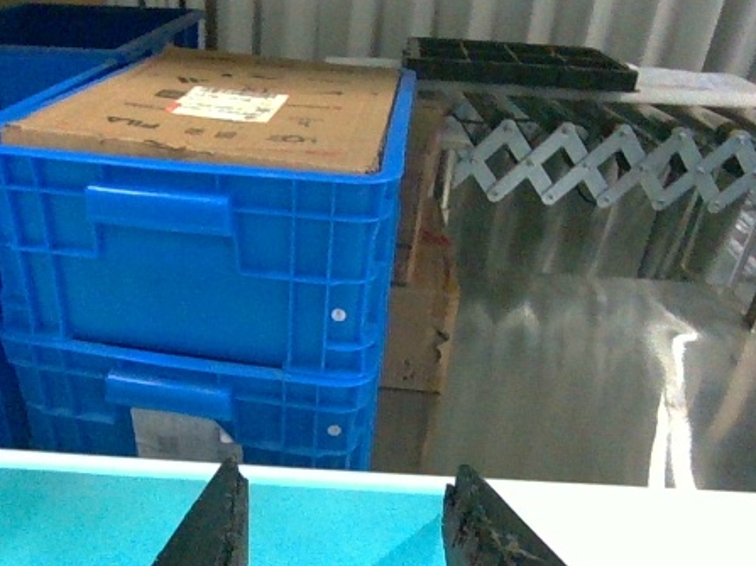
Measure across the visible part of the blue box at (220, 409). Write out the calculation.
Actual span ≈ 30.9 cm
Edges: (20, 389), (373, 425)
Apparent span = √((373 - 20)² + (425 - 389)²) = 355 px
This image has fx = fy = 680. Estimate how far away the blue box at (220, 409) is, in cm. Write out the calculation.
Distance from the camera = focal length · actual span / apparent span = 680 · 30.9 / 355 = 59.2 cm
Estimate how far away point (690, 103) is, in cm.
144.5
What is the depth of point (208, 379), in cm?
54.1
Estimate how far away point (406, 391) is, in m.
1.036
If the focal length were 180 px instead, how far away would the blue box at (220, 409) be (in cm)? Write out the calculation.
Distance from the camera = focal length · actual span / apparent span = 180 · 30.9 / 355 = 15.7 cm
